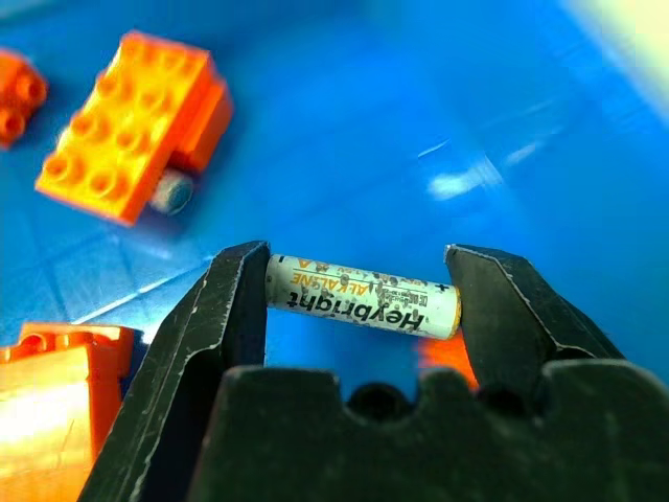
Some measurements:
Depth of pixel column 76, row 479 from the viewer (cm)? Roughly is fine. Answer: 9 cm
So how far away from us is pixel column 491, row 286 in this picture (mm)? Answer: 86 mm
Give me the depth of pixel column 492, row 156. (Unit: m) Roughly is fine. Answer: 0.15 m
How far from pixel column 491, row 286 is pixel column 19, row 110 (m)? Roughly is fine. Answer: 0.17 m
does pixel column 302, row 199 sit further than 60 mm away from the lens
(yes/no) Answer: yes
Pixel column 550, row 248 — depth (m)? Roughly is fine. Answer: 0.14 m
